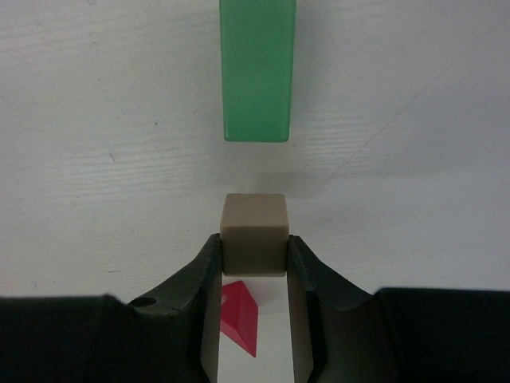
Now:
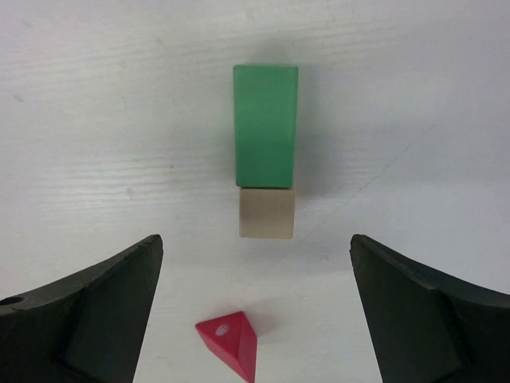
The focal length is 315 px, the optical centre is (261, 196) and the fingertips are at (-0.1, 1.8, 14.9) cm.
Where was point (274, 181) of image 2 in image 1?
[266, 135]
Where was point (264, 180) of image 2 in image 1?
[256, 133]
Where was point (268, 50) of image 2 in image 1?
out of view
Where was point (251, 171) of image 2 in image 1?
[240, 123]
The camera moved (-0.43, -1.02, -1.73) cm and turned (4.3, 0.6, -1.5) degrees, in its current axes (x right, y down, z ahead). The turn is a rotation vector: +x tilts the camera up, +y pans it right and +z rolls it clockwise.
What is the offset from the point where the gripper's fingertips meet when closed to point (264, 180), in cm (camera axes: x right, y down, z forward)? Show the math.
Match in image 1: (256, 133)
Lens distortion: small
Corrected for the turn = (256, 133) rotated by (-4.3, -0.6, 1.5) degrees = (254, 157)
Disparity in y = 157 - 180 = -23 px
Pixels from centre = 157 - 196 = -39 px
Depth = (focal length × move down - pixels from centre × move ahead) / disparity = (315 × (-1.02) - (-39) × (-1.73)) / (-23) = (-321.3 - 67.47) / (-23) = -388.77 / (-23) = 16.9 cm
Right of the camera = (x - centre x) × depth / focal length = (264 - 261) × 16.9 / 315 = 0.2 cm
Down from the camera = (y - centre y) × depth / focal length = (180 - 196) × 16.9 / 315 = -0.9 cm
From the fingertips = (right, down, depth) - fingertips = (0.2, -0.9, 16.9) - (-0.1, 1.8, 14.9) = (0.3, -2.7, 2.0) cm
Between the fingers? no
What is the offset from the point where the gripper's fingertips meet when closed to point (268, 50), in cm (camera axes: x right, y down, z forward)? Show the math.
Match in image 1: out of view, so can't triangulate
Depth ≈ 16.2 cm
Right of the camera = (x - centre x) × depth / focal length = (268 - 261) × 16.2 / 315 = 0.4 cm
Down from the camera = (y - centre y) × depth / focal length = (50 - 196) × 16.2 / 315 = -7.5 cm
From the fingertips = (right, down, depth) - fingertips = (0.4, -7.5, 16.2) - (-0.1, 1.8, 14.9) = (0.5, -9.3, 1.3) cm
Between the fingers? no
